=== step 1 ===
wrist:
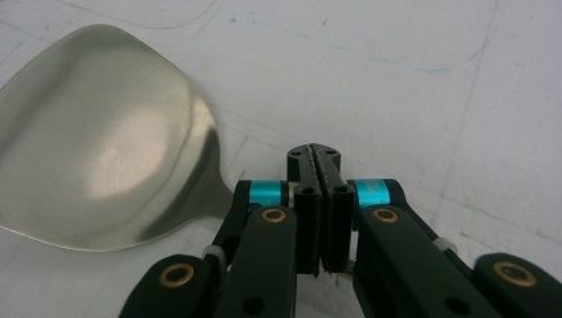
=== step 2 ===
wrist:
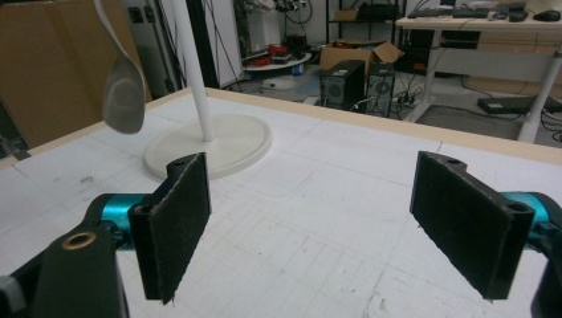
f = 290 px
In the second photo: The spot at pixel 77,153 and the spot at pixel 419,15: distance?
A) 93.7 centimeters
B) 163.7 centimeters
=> B
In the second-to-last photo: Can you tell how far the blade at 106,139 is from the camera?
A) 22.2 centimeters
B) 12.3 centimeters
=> B
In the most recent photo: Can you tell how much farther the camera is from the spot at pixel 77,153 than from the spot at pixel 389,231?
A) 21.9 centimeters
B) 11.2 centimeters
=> A
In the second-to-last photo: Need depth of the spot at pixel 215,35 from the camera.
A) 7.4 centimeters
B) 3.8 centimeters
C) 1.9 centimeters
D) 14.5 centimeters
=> D
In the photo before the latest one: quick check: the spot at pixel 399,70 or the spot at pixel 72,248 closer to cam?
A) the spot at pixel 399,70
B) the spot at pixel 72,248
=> B
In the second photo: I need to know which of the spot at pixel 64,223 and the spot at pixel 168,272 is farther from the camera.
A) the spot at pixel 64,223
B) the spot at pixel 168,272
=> A
